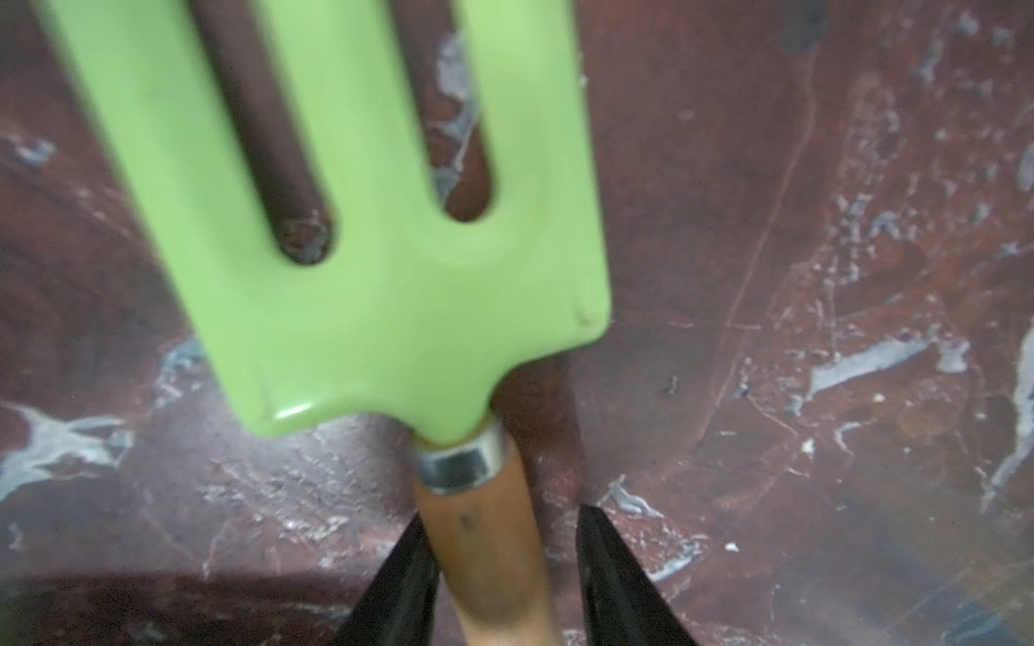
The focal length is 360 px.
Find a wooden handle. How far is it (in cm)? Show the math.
Pixel: (479, 523)
Opposite edges: (440, 566), (541, 539)
Size in pixels = sqrt((541 - 440)^2 + (566 - 539)^2) = 105 px
True size ≈ 2.2 cm
Depth = focal length * true size / size in pixels = 360 * 2.2 / 105 = 7.5 cm
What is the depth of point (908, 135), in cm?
7.4
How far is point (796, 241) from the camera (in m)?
0.080
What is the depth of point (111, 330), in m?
0.067
